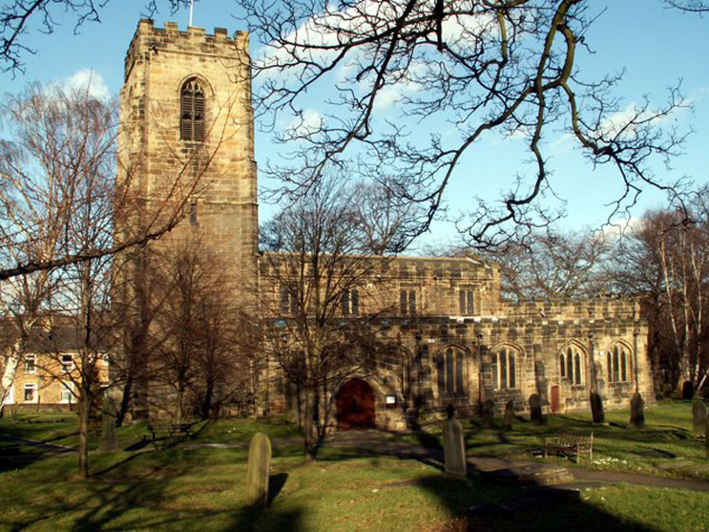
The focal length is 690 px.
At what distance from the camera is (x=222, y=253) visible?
32808 mm

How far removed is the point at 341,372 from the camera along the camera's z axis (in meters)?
23.2

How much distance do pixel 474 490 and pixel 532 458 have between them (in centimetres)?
509

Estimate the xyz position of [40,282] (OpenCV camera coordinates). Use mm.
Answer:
(-6984, 362, 15409)

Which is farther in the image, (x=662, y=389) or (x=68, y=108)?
(x=662, y=389)

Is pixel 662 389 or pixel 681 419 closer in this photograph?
pixel 681 419

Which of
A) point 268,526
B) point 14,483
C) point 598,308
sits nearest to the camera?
point 268,526

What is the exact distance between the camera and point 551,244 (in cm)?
825

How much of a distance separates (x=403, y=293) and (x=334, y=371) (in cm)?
1445

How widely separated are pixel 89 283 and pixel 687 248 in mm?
37820

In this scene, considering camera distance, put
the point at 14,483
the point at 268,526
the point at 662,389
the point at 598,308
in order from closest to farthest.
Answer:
the point at 268,526
the point at 14,483
the point at 598,308
the point at 662,389

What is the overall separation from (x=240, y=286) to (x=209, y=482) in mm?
16204

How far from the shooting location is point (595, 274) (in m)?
55.0

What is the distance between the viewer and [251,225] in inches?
1310

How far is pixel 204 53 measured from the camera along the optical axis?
34.1m

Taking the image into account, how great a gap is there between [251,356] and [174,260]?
8.07m

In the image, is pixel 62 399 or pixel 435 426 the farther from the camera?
pixel 62 399

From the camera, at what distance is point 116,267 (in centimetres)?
1778

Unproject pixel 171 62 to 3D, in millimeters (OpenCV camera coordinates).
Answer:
(-8900, -9871, 33650)

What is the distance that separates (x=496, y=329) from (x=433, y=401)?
5266mm

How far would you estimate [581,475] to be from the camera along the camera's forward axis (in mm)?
15847

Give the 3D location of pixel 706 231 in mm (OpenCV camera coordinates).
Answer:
(19216, -1873, 37826)

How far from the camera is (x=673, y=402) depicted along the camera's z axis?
3892cm
